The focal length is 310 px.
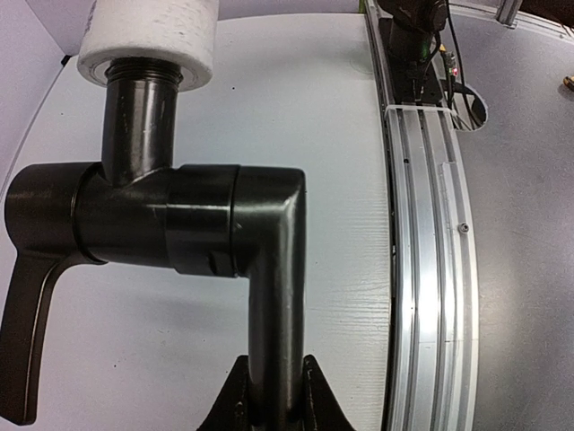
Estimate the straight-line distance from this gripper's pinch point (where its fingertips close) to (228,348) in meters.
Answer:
0.231

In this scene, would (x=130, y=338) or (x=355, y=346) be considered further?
(x=130, y=338)

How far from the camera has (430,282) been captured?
0.946 ft

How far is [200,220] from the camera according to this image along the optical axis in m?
0.061

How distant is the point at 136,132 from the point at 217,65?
0.468 meters

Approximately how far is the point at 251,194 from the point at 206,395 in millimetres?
304

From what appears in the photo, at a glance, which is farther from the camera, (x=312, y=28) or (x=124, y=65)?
(x=312, y=28)

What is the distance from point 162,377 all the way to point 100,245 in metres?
0.301

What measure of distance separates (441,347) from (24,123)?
34.41 inches

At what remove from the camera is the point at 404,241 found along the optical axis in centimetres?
31.1

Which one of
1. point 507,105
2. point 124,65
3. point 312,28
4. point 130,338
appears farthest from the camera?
point 312,28

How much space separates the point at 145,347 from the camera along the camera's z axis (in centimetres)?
30.7

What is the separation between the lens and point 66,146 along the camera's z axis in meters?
0.455

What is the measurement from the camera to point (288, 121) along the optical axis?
400 mm

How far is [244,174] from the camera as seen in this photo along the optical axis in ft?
0.216

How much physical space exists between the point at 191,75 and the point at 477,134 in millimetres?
404

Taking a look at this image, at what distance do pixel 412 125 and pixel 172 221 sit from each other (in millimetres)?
377

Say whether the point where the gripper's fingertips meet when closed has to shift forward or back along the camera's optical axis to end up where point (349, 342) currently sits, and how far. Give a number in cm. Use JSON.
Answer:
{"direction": "forward", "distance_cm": 19.1}

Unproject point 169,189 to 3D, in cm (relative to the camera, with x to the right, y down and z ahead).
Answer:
(-2.4, -0.5, 6.4)

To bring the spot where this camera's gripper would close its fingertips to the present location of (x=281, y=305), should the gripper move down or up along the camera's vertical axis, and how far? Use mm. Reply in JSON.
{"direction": "up", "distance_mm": 32}

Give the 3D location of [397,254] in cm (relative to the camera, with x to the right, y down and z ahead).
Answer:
(12.8, 4.8, 31.1)

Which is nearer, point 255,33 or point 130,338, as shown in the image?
point 130,338

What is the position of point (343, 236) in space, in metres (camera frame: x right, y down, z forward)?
(0.071, 0.029, 0.330)

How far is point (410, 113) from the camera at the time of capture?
0.371m

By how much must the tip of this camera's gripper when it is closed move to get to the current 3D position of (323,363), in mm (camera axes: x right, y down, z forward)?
(44, 102, 187)

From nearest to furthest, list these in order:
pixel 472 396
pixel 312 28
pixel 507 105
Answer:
1. pixel 472 396
2. pixel 507 105
3. pixel 312 28

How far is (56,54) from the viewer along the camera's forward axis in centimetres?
58.0
